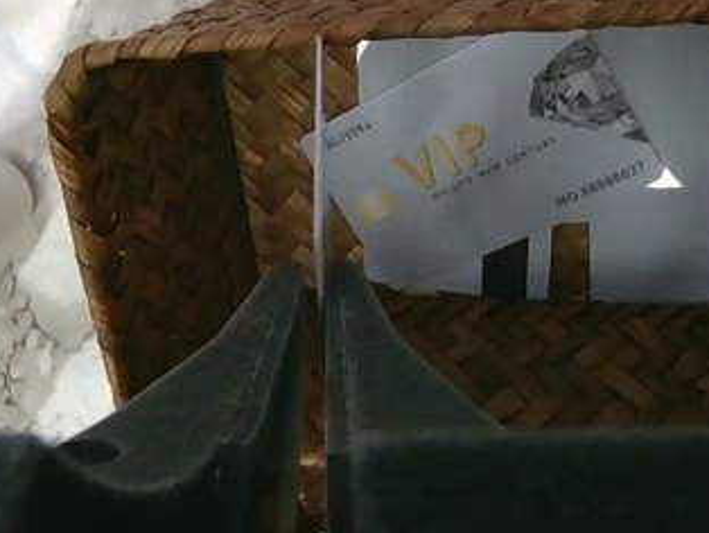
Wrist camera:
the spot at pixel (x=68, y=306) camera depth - 0.32 meters
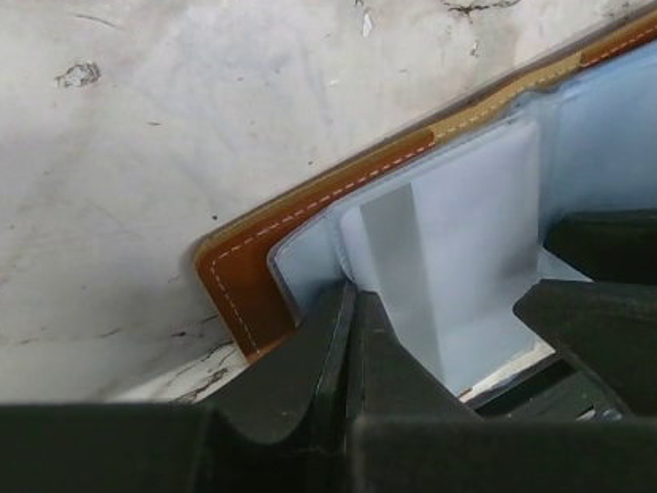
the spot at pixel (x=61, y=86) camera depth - 0.10 meters
